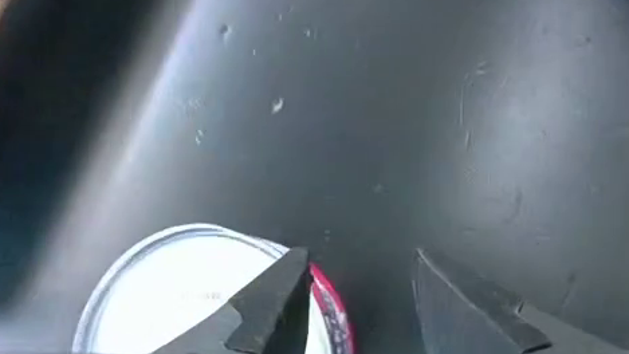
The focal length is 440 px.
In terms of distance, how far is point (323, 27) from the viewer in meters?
0.174

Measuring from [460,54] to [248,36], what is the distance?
86mm

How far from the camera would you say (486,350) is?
0.067 m

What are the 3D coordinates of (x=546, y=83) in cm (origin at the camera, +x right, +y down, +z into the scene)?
(7.8, -3.1, 14.4)

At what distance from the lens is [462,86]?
0.152 m

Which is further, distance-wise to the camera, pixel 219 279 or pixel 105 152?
pixel 105 152

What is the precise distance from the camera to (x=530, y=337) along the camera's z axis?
0.062m

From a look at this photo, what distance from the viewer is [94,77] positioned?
204 millimetres

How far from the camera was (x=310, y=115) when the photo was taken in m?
0.167

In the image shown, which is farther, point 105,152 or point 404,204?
point 105,152

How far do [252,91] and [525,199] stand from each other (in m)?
0.109

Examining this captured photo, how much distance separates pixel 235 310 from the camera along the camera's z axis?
70 mm

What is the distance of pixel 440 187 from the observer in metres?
0.147

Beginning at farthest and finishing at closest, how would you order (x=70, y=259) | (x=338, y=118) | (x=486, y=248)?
(x=70, y=259), (x=338, y=118), (x=486, y=248)

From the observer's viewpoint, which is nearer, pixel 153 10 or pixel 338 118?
pixel 338 118

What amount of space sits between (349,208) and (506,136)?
59mm

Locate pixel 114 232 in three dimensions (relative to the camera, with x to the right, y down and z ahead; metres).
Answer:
(-0.083, 0.023, 0.182)

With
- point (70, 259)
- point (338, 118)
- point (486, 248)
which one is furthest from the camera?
point (70, 259)

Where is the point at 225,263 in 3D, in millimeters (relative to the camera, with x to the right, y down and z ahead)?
(-29, 28, 143)

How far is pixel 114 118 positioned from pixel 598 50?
19.1 centimetres

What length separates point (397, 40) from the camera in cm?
16.3

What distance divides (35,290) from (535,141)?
0.682 feet

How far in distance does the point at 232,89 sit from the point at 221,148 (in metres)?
0.025
